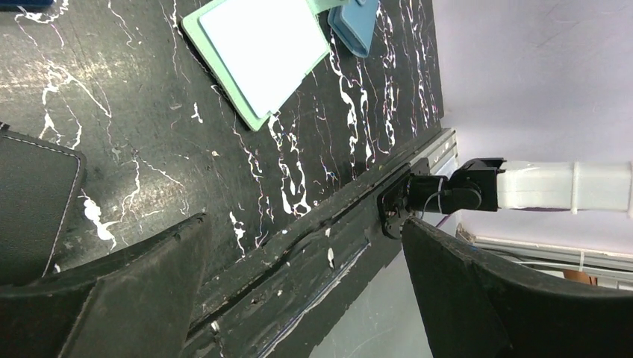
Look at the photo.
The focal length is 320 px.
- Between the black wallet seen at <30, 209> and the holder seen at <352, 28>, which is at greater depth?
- the holder
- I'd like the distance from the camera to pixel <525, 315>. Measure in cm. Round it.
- 6 cm
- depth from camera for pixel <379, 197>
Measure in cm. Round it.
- 49 cm
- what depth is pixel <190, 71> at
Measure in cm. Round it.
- 25 cm
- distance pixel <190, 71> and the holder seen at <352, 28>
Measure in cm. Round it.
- 22 cm
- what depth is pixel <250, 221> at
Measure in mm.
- 297 mm
